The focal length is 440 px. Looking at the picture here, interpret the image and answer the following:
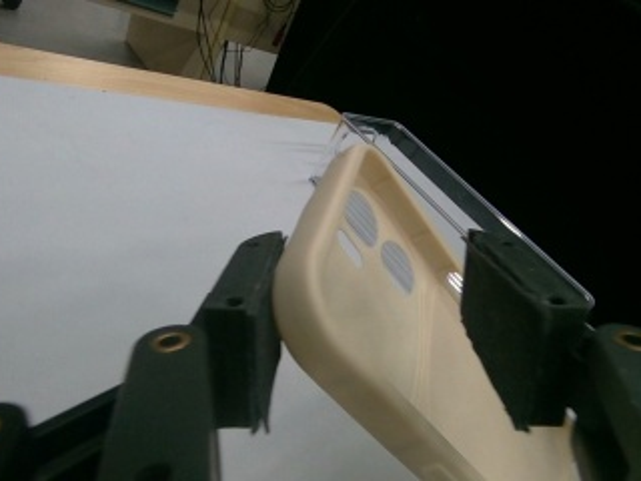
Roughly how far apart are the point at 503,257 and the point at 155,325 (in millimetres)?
188

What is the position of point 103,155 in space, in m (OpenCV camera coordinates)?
(-0.152, -0.060, 0.307)

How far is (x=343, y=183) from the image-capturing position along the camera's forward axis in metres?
0.138

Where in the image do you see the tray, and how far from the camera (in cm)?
(427,159), 42.8 cm

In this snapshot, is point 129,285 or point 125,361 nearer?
point 125,361

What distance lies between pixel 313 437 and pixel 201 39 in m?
1.579

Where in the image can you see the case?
(377, 331)

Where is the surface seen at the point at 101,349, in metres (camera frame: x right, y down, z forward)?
(-0.101, 0.050, 0.202)

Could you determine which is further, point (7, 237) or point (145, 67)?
point (145, 67)

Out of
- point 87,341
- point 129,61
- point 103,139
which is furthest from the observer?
point 129,61

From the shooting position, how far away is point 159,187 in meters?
0.310

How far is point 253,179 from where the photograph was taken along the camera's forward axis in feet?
1.245

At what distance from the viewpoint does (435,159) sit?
16.69 inches

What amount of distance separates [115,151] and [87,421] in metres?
0.292

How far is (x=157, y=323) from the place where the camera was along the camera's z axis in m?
0.226

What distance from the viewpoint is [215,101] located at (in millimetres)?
495

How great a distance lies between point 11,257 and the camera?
0.214 m

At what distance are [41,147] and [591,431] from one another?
323 millimetres

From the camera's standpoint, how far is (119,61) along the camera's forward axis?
1.740m
